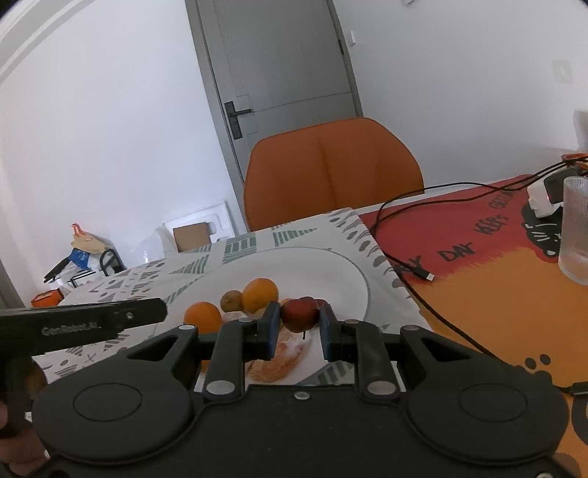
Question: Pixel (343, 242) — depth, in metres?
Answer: 0.378m.

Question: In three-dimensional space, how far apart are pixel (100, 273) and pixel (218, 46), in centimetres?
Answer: 164.5cm.

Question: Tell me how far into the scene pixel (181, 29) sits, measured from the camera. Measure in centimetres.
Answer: 118.7cm.

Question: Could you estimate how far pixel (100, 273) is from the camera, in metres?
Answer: 1.491m.

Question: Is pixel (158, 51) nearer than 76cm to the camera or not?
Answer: Nope.

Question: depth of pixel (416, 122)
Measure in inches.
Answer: 39.7in.

